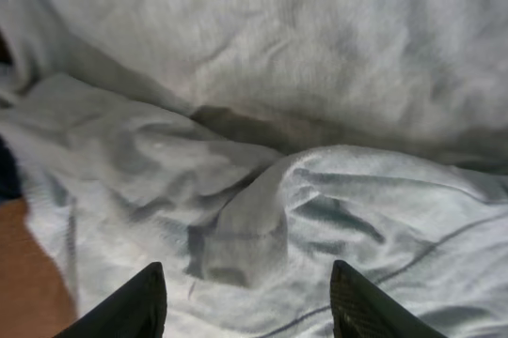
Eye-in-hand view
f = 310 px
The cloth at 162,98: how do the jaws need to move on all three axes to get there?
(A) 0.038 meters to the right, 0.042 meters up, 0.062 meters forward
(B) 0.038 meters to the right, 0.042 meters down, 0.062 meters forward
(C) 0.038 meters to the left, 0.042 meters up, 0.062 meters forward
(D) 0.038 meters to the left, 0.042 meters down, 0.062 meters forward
C
